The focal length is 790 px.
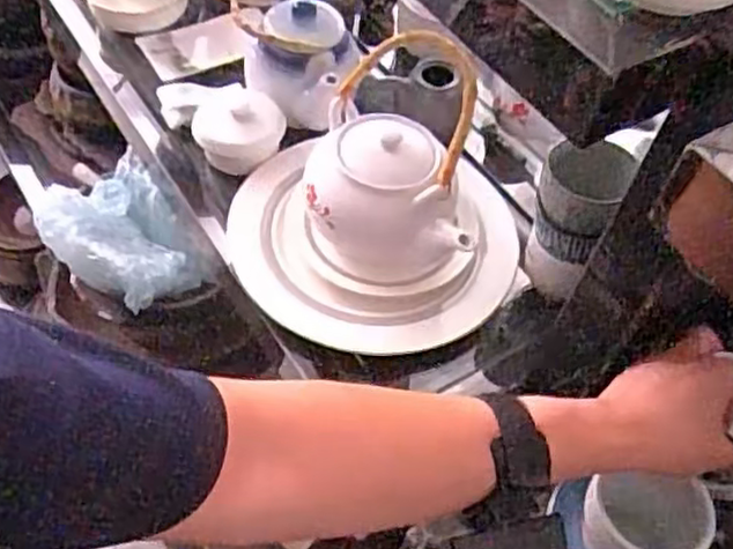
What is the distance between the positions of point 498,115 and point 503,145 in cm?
4.4

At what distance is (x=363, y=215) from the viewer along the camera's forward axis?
0.660 metres

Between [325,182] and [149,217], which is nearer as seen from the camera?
[325,182]

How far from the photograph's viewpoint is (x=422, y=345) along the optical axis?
25.79 inches

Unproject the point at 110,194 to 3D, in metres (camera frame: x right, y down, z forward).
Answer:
(-0.295, -0.092, 0.912)

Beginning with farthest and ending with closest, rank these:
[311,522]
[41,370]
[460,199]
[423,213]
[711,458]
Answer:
1. [460,199]
2. [423,213]
3. [711,458]
4. [311,522]
5. [41,370]

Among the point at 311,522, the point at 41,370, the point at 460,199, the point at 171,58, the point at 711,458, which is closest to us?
the point at 41,370

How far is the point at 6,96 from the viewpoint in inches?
50.22

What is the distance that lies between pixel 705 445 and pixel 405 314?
0.259m

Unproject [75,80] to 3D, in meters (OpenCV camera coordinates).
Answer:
(-0.414, -0.276, 1.126)

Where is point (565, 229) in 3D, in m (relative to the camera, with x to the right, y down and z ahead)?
(0.160, -0.036, 0.637)

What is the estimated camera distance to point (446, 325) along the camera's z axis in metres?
0.661

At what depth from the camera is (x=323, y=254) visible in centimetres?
69.0

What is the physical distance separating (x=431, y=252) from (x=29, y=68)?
0.835 metres

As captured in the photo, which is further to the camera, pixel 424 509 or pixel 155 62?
pixel 155 62

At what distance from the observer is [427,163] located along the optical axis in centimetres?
65.6

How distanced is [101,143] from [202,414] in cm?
89.9

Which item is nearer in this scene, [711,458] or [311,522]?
[311,522]

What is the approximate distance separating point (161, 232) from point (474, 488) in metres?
0.535

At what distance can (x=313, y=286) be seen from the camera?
2.256 feet

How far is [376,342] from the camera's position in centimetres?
65.9

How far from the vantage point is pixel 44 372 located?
29.4cm

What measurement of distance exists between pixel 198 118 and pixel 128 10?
22.7 centimetres
